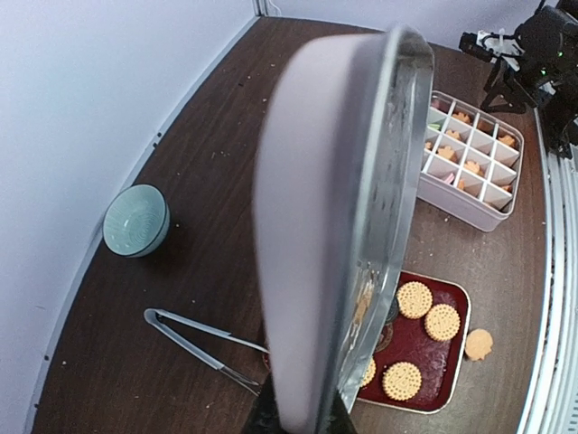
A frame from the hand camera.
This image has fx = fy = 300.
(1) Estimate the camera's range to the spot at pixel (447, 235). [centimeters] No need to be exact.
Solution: The spot at pixel (447, 235) sits about 40 cm away.
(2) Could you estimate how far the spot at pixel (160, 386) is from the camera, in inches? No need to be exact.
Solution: The camera is 14 in from the spot at pixel (160, 386).
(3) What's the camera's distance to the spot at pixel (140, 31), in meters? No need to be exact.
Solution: About 0.41 m.
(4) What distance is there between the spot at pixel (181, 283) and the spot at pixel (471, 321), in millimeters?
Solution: ~405 mm
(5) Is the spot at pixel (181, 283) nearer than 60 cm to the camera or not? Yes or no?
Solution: yes
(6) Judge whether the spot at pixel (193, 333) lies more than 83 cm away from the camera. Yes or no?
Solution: no
